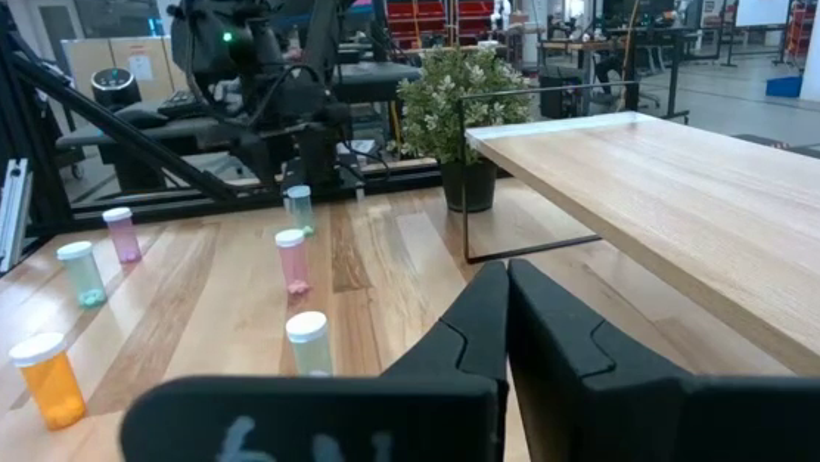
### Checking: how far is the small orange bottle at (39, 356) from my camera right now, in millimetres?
316 mm.

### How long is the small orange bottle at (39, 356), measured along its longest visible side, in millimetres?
66 mm.

